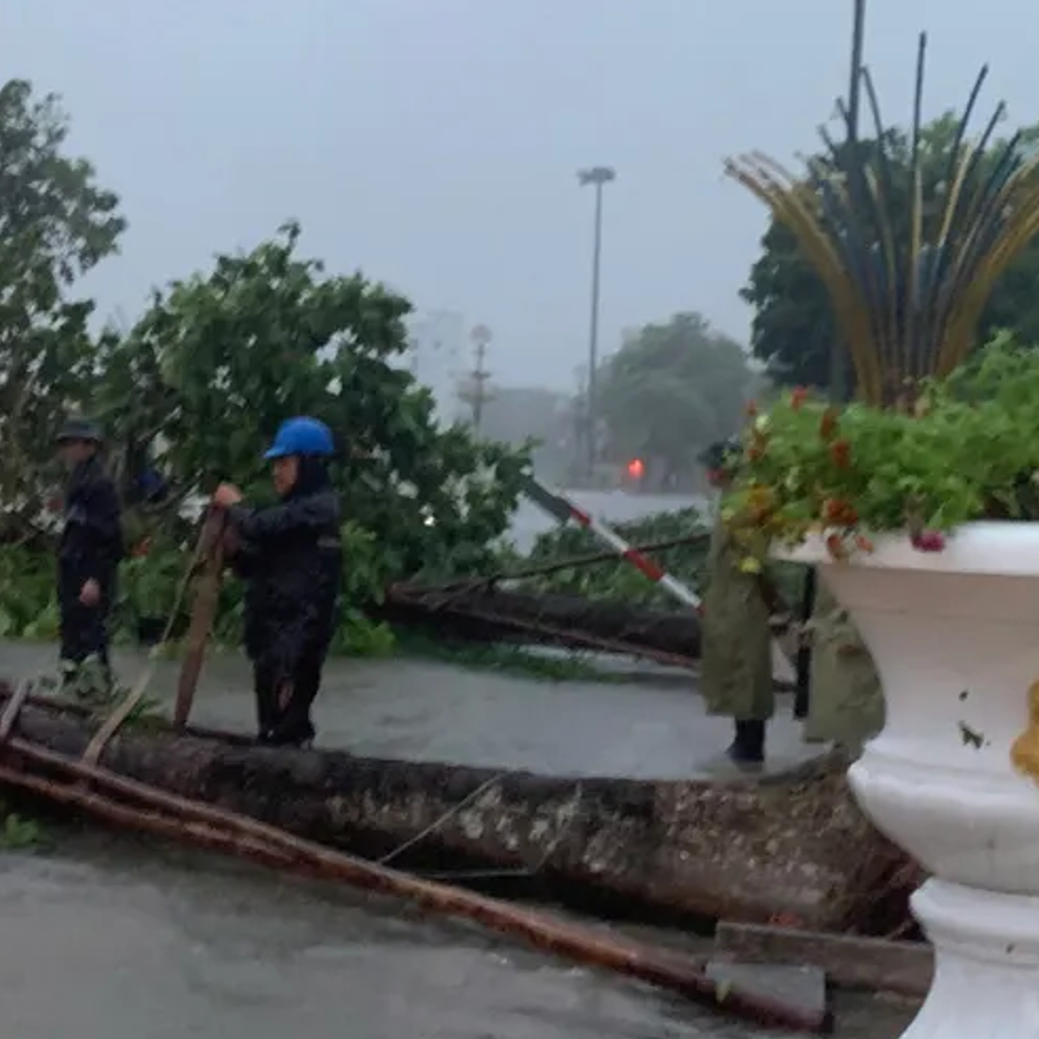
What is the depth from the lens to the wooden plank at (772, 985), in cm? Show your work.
Edges: (707, 962), (828, 1029)
Physical size across the line of sight ≈ 34.6 cm
Apparent size = √((828 - 707)² + (1029 - 962)²) = 138 px
Focal length ≈ 2460 px
Distance = focal length · physical size / apparent size = 2460 · 34.6 / 138 = 616.8 cm
